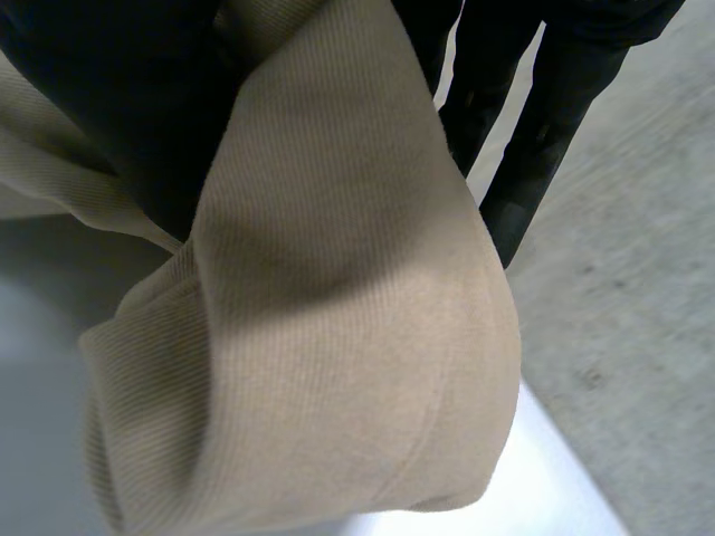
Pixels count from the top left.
The depth of the spot at 663,283 minus the depth of the spot at 533,505 comes out to 0.217m.
The spot at 536,267 is at a depth of 0.595m.
The straight-line distance between the spot at 675,106 and the spot at 663,283 is 0.222m.
The segment joining the spot at 615,114 and the spot at 533,505 has a length of 0.506m.
As the crow flies, the spot at 615,306 to the spot at 536,267 is 0.105m.
The z-distance from the camera to the spot at 636,280 is 0.535m.
The distance from the camera to the spot at 675,106 is 0.542m.
The spot at 615,306 lies at roughly 0.541m from the camera.
